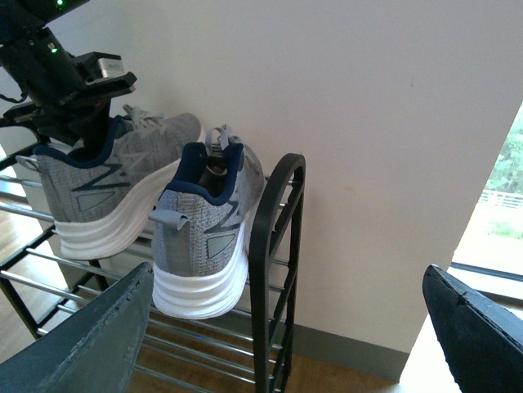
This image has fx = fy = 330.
[INFO] the sneaker at (206,208) side relative to gripper (left/right): left
